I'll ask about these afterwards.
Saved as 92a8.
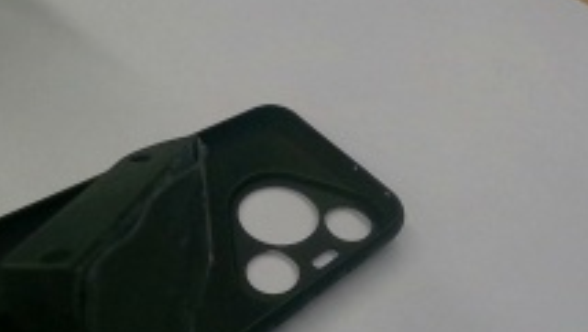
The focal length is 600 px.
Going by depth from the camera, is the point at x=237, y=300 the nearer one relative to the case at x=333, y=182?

yes

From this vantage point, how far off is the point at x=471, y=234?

about 23.0 cm

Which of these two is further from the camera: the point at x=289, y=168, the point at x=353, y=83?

the point at x=353, y=83

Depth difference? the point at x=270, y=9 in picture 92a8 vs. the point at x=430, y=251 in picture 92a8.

about 9.9 cm

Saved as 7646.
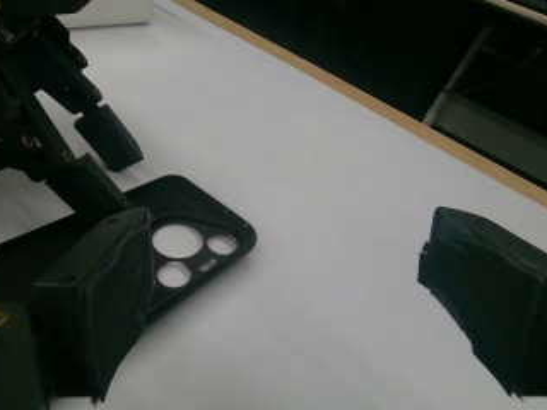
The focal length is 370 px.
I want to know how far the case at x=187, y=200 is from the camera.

about 23.7 cm

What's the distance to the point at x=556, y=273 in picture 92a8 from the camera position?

about 22.1 cm

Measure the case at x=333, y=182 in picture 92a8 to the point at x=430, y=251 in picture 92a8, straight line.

about 4.6 cm

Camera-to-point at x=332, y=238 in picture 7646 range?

about 25.5 cm

